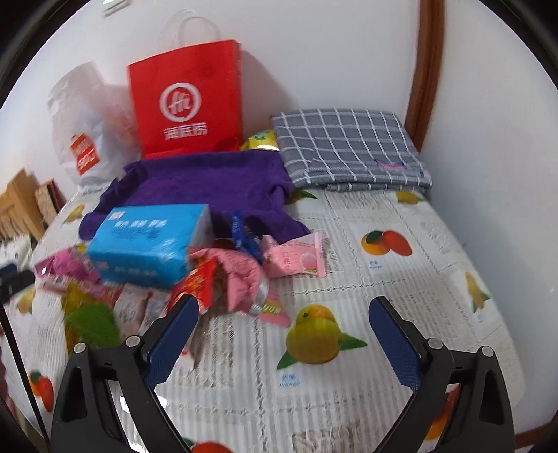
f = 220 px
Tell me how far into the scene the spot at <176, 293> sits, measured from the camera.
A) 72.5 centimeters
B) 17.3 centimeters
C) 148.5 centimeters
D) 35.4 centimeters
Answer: B
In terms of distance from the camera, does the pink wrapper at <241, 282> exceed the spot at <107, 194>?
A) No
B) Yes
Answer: A
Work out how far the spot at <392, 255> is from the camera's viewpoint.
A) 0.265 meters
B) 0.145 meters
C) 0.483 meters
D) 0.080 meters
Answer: A
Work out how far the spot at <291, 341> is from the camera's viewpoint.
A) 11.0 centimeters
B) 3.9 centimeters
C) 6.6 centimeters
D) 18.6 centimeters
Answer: D
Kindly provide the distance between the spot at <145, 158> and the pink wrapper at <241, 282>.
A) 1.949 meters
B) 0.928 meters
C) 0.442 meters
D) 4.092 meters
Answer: C
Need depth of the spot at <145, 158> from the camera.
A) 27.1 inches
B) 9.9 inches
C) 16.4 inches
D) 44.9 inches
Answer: C
